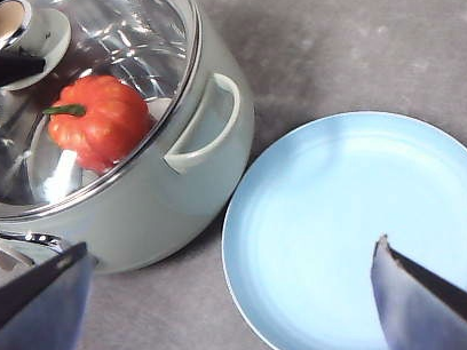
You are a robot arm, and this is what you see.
How far is the orange-red pumpkin beyond where the jaws currently end, along the gripper axis in centimeters? Leave out the unit.
26.9

Is the orange-red pumpkin on the gripper's right or left side?
left

Check whether the steamer sits less than 10 cm away from the jaw tips. Write 1 for yes and 0 for no.
0

